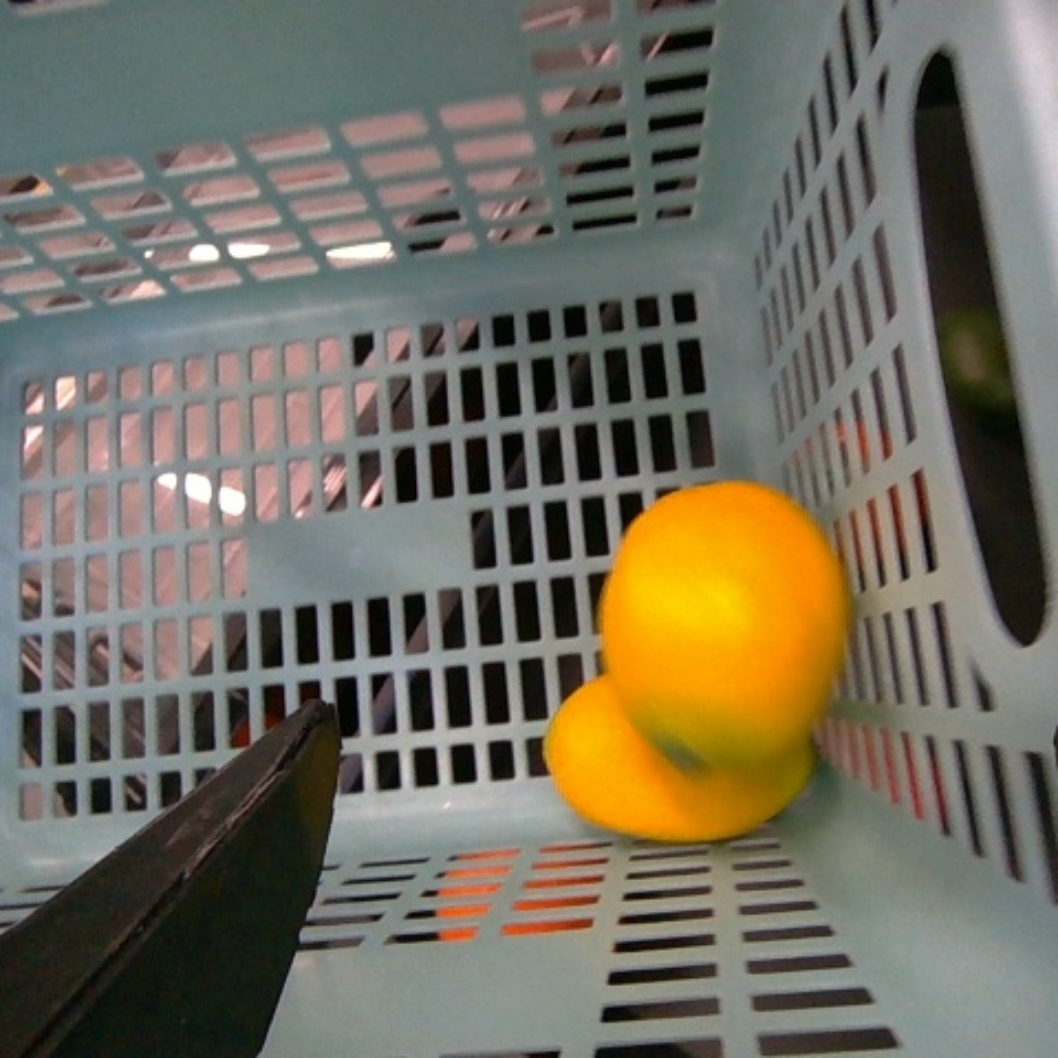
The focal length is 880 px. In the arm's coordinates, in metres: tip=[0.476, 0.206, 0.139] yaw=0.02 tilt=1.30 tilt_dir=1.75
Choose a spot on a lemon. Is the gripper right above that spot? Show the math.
Lemon: at (616, 781)
Spot straight below the gripper: (931, 995)
Offset right in the image ≈ -0.086 m
Offset up in the image ≈ 0.078 m
Image right, in the arm's axes = (cos(yaw), sin(yaw)) = (cos(0.02), sin(0.02)) = (1.000, 0.020)
Image up, in the arm's axes = (-sin(yaw), cos(yaw)) = (-0.020, 1.000)
Move = offset right × image right + offset up × image up = -0.086 × (1.000, 0.020) + 0.078 × (-0.020, 1.000) = (-0.088, 0.076) m
Goal = tip + move = (0.476, 0.206) + (-0.088, 0.076) = (0.388, 0.282) m
Distance to move = √((-0.088)² + 0.076²) = 0.116 m
Lined up (within 0.02 m)? 0.116 ≥ 0.02, so no
